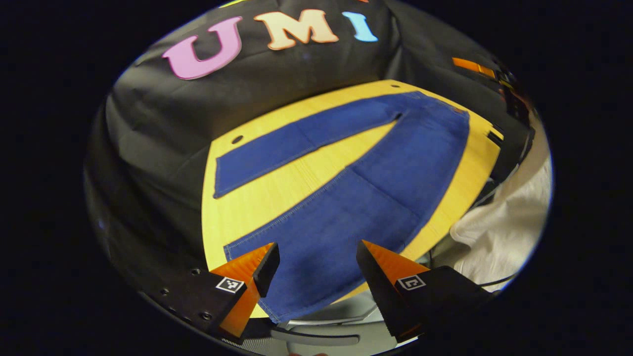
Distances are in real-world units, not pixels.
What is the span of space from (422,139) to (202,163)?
35.93 inches

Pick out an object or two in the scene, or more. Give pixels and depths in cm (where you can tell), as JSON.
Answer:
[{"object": "yellow wooden table", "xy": [257, 198], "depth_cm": 31.1}, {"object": "waist", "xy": [444, 113]}]

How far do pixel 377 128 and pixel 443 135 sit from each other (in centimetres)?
20.3

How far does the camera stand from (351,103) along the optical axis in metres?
0.54

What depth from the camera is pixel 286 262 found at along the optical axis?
215 mm

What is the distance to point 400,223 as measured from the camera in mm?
219

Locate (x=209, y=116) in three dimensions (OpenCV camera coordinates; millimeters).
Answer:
(-496, -344, 555)

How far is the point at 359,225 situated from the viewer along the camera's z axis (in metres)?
0.24

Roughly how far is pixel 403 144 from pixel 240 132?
1.927 feet

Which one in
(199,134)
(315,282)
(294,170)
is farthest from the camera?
(199,134)

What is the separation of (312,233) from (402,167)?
22.7 centimetres

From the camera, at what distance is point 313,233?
243 mm

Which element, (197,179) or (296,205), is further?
(197,179)

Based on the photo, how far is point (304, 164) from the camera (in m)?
0.36

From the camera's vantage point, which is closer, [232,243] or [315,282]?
[315,282]

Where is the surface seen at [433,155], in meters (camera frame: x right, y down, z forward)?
(0.269, -0.070, 0.287)

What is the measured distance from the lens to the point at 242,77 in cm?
48.5

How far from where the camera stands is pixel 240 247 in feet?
0.79
